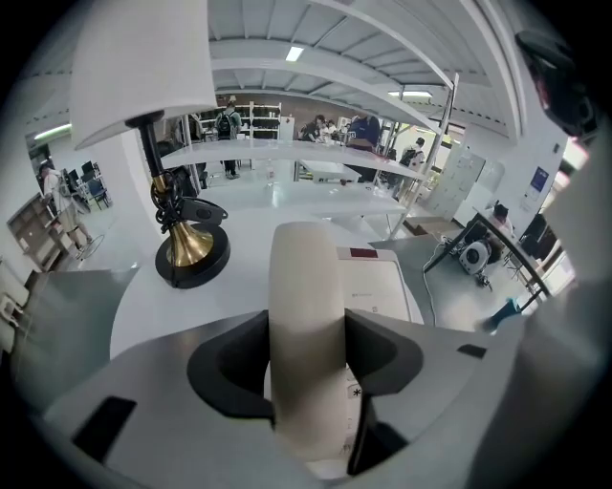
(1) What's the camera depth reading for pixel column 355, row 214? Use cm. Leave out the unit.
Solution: 110.5
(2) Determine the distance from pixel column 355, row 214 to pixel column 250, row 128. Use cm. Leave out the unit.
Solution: 534.4
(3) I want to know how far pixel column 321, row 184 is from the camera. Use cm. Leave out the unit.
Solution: 139.6
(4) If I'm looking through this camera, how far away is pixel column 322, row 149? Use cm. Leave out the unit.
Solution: 84.5
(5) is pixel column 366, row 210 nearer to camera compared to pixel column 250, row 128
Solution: Yes.
